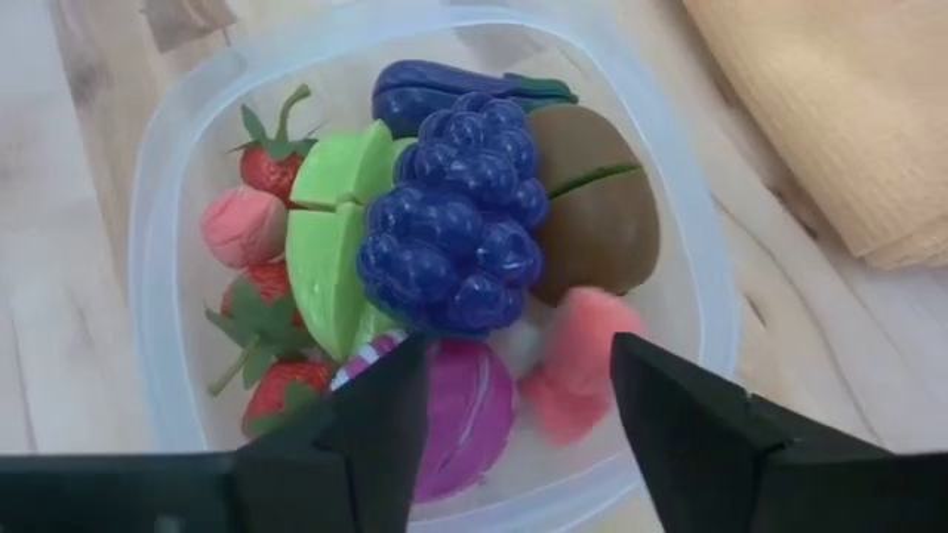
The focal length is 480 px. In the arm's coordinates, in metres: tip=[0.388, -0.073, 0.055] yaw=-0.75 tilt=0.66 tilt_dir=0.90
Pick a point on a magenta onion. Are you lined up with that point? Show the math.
Magenta onion: at (461, 415)
Going straight down, the gripper lands at: (518, 370)
Error right in the image ~ -0.015 m
Error up in the image ~ -0.014 m
Image right, in the arm's axes = (cos(yaw), sin(yaw)) = (cos(-0.75), sin(-0.75)) = (0.732, -0.682)
Image up, in the arm's axes = (-sin(yaw), cos(yaw)) = (0.682, 0.732)
Move = error right * image right + error up * image up = -0.015 * (0.732, -0.682) + (-0.014) * (0.682, 0.732) = (-0.021, 0.000) m
New position = tip + move = (0.388, -0.073) + (-0.021, 0.000) = (0.367, -0.073) m
Distance to move = sqrt((-0.021)**2 + 0.000**2) = 0.021 m
Lined up (within 0.02 m)? 0.021 >= 0.02, so no
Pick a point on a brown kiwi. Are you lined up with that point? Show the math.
Brown kiwi: at (602, 208)
Going straight down, the gripper lands at: (518, 370)
Error right in the image ~ 0.024 m
Error up in the image ~ 0.042 m
Image right, in the arm's axes = (cos(yaw), sin(yaw)) = (cos(-0.75), sin(-0.75)) = (0.732, -0.682)
Image up, in the arm's axes = (-sin(yaw), cos(yaw)) = (0.682, 0.732)
Move = error right * image right + error up * image up = 0.024 * (0.732, -0.682) + 0.042 * (0.682, 0.732) = (0.046, 0.014) m
New position = tip + move = (0.388, -0.073) + (0.046, 0.014) = (0.434, -0.059) m
Distance to move = sqrt(0.046**2 + 0.014**2) = 0.048 m
Lined up (within 0.02 m)? 0.048 >= 0.02, so no
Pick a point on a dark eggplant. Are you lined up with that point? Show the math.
Dark eggplant: at (443, 89)
Going straight down, the gripper lands at: (518, 370)
Error right in the image ~ -0.024 m
Error up in the image ~ 0.095 m
Image right, in the arm's axes = (cos(yaw), sin(yaw)) = (cos(-0.75), sin(-0.75)) = (0.732, -0.682)
Image up, in the arm's axes = (-sin(yaw), cos(yaw)) = (0.682, 0.732)
Move = error right * image right + error up * image up = -0.024 * (0.732, -0.682) + 0.095 * (0.682, 0.732) = (0.047, 0.086) m
New position = tip + move = (0.388, -0.073) + (0.047, 0.086) = (0.435, 0.013) m
Distance to move = sqrt(0.047**2 + 0.086**2) = 0.098 m
Lined up (within 0.02 m)? 0.098 >= 0.02, so no
